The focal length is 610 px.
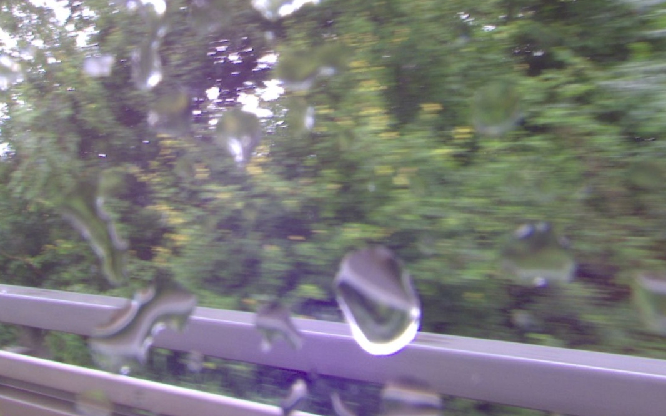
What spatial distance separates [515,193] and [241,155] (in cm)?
209

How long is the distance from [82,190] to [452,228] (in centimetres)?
372

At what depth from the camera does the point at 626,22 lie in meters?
5.71

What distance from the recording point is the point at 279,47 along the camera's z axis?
5.37m

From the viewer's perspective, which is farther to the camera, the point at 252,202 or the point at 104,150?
the point at 104,150

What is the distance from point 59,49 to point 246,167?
297 cm

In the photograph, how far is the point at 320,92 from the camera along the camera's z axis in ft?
17.2

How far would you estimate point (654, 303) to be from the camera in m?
4.33

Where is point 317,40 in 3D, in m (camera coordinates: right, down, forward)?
(-0.16, -1.52, 5.79)

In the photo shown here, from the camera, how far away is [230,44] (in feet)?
19.8

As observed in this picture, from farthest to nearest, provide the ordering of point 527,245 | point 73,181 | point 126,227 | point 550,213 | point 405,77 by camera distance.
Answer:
point 126,227
point 73,181
point 405,77
point 550,213
point 527,245

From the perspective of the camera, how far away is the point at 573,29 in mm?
6554

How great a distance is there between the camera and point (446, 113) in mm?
5266

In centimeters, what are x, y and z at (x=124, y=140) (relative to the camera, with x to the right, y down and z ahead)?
(-204, -64, 579)

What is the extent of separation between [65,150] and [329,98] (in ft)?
8.79

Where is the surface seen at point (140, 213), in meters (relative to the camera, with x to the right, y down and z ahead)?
(-1.91, 0.06, 5.91)

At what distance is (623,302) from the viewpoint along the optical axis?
4.64 metres

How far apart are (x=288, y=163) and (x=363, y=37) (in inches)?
46.3

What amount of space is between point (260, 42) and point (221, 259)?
2.32 m

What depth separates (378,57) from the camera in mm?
5015

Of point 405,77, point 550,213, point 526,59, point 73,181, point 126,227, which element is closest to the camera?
point 550,213

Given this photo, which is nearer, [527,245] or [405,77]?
[527,245]

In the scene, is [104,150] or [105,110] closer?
[105,110]
